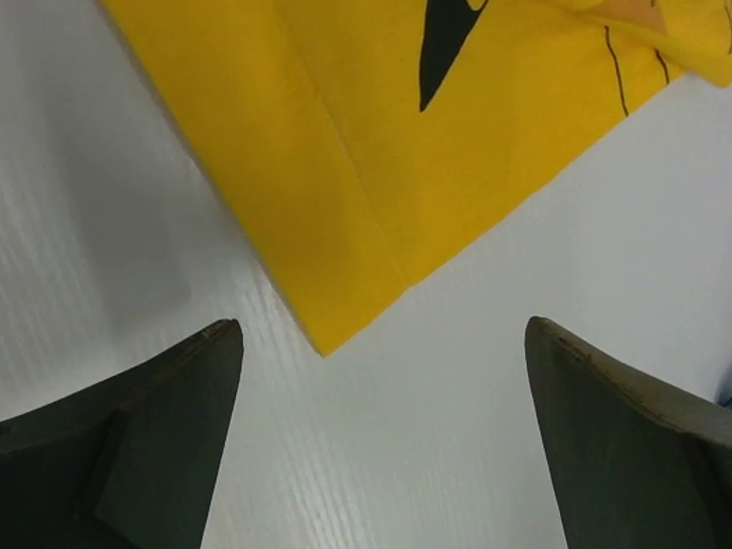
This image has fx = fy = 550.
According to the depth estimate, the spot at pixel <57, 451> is 68 mm from the camera.
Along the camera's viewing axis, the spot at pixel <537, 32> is 195 mm out.
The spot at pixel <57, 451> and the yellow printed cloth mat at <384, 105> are 134 mm apart.
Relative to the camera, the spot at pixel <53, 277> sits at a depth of 135 mm.
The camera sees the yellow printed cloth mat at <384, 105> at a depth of 170 mm.
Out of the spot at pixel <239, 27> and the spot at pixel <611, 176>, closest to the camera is the spot at pixel <239, 27>.
